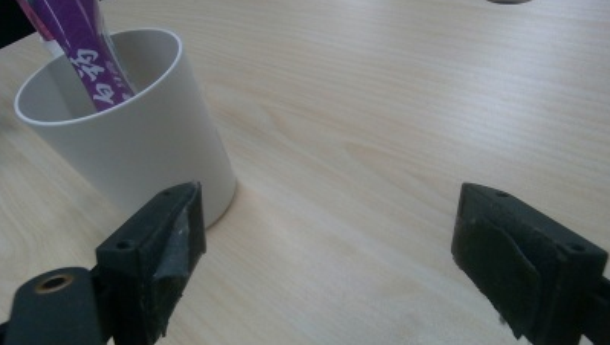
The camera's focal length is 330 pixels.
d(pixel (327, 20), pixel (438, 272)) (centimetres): 28.8
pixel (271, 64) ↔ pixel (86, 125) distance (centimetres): 21.5
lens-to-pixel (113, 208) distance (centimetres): 22.5
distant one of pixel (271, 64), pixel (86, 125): pixel (271, 64)
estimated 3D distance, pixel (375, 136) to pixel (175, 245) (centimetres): 18.1
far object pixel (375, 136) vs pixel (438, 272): pixel (375, 136)
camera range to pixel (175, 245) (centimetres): 7.8
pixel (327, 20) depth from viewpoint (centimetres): 35.6
